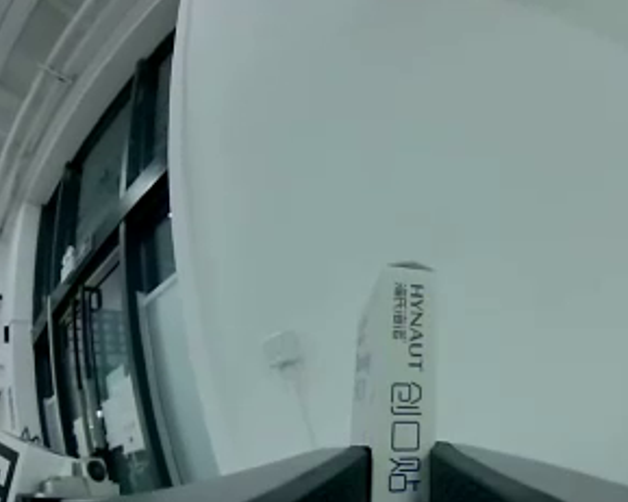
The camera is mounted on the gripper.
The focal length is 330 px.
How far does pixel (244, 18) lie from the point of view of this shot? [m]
Maybe 1.512 metres.
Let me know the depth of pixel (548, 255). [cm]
Depth: 54.6 centimetres.
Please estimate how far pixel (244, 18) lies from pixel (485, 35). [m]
They're about 1.240 metres apart.
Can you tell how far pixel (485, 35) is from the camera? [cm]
About 75.1 centimetres.
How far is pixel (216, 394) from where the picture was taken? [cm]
It's roughly 96.8 centimetres from the lens.
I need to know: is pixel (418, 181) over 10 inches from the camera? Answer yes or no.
Yes.
